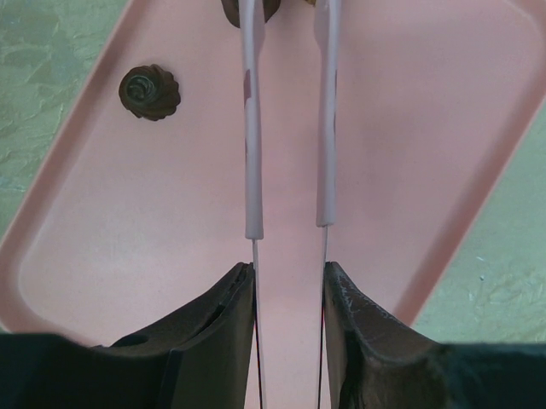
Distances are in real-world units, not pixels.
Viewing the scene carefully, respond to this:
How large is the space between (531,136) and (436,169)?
66 millimetres

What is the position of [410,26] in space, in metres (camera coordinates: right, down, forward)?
(0.078, -0.101, 0.202)

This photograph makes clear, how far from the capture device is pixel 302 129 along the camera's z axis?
8.16 inches

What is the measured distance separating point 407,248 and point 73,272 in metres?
0.192

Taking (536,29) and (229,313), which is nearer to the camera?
(229,313)

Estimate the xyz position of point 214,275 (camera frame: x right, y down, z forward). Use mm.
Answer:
(-33, 41, 216)

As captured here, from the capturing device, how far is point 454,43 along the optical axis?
0.203 m

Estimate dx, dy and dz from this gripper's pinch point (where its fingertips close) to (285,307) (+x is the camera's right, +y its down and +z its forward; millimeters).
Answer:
(1, 35, 71)

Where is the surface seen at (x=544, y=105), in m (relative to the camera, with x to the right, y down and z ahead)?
(0.168, -0.062, 0.210)

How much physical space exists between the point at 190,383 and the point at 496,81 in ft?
0.754

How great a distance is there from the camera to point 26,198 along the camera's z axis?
0.199 meters

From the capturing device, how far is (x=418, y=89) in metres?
0.206

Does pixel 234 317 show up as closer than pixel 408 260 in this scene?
Yes

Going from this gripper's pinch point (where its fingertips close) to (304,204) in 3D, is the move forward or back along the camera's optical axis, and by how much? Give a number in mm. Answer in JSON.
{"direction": "forward", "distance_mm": 64}

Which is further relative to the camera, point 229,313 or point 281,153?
point 281,153

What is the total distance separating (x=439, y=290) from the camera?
8.73 inches

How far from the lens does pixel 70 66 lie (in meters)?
0.204

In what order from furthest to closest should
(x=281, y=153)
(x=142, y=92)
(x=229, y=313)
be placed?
(x=281, y=153) → (x=142, y=92) → (x=229, y=313)

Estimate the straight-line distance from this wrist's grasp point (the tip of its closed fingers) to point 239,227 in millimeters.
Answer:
71

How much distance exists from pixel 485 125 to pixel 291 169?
12.0 cm

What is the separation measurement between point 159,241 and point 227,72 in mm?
101

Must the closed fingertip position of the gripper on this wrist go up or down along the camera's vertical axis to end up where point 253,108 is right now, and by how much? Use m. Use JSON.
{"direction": "up", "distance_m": 0.068}

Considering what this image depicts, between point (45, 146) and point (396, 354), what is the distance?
0.214 m

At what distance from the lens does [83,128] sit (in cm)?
20.3

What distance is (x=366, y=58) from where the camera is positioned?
8.01 inches

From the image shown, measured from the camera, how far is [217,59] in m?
0.203

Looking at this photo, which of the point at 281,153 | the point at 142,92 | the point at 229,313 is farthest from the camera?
the point at 281,153
